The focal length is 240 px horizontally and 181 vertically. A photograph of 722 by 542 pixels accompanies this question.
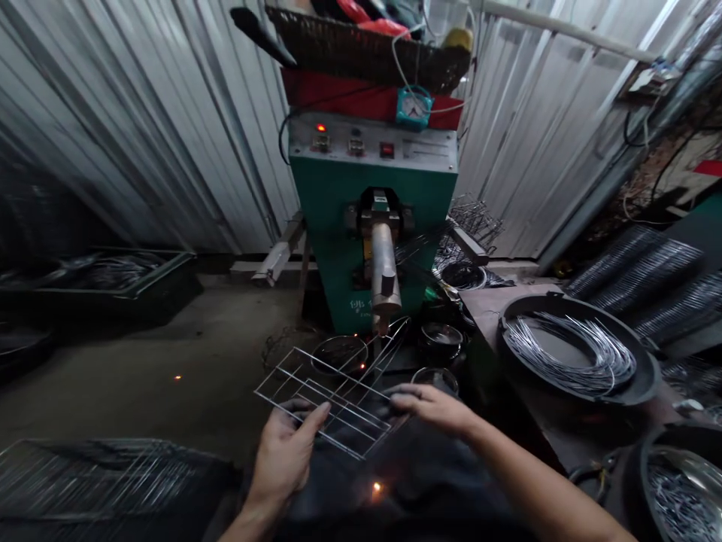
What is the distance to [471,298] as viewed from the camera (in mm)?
764

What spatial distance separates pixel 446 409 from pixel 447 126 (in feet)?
2.429

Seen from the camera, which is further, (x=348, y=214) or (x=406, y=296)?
(x=406, y=296)

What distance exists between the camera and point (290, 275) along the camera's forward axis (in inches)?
66.24

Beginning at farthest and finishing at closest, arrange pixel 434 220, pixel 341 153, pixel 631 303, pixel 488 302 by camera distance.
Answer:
1. pixel 631 303
2. pixel 488 302
3. pixel 434 220
4. pixel 341 153

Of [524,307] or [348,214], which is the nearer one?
[348,214]

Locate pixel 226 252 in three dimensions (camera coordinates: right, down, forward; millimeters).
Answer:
(-722, -134, 1634)

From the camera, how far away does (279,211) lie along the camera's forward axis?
1.335 meters

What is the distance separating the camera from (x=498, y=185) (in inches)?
43.52

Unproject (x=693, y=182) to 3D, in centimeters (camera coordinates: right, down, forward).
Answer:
(238.3, -87.3, 116.1)

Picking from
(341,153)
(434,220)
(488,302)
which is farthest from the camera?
(488,302)

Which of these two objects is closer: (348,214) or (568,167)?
(348,214)

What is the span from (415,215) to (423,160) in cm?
15.6

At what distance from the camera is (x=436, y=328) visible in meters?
1.033

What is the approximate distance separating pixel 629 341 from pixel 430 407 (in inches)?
26.95

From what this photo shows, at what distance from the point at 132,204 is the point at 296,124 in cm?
112.6

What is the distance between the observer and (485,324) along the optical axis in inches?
25.80

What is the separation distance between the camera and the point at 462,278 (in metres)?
1.137

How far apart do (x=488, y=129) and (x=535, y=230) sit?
87.0cm

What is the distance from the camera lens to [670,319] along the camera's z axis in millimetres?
855

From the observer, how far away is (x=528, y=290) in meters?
0.805

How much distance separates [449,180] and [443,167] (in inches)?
1.52

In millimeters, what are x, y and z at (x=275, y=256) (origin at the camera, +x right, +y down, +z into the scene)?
(-155, -35, 526)
